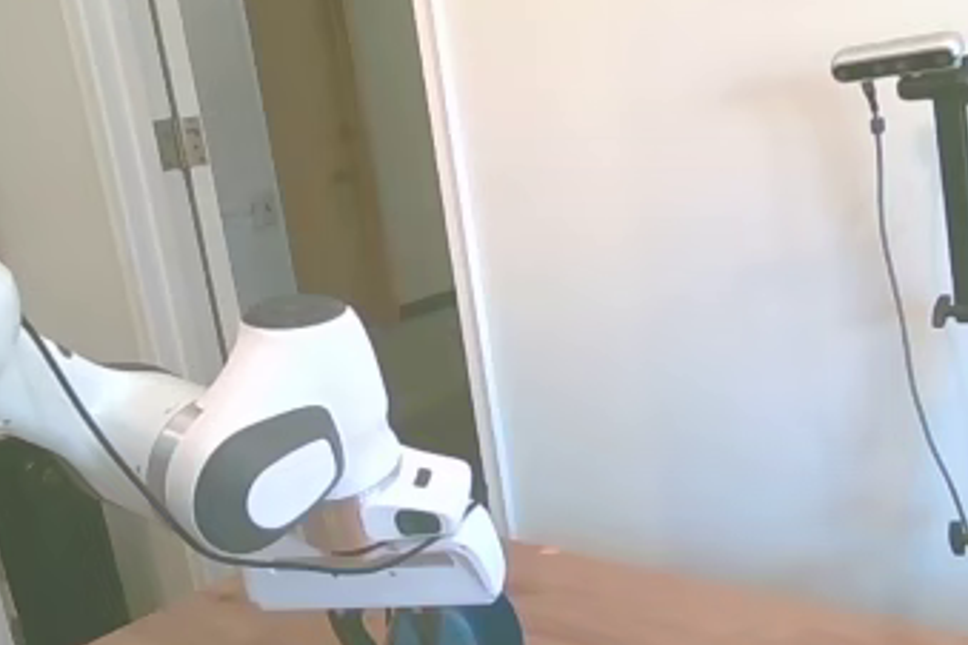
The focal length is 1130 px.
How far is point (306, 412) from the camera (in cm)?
70.9
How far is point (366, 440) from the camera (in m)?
0.763
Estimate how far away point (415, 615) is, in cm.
86.2
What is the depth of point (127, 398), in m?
0.732
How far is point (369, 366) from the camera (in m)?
0.754
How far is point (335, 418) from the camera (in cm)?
73.6
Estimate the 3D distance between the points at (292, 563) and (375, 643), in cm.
11.0
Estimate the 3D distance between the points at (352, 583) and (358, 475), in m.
0.116
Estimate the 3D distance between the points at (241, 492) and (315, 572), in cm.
18.5
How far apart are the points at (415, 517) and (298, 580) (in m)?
0.128
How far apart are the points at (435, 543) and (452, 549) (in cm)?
1.8
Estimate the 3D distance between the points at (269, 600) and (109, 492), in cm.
17.7
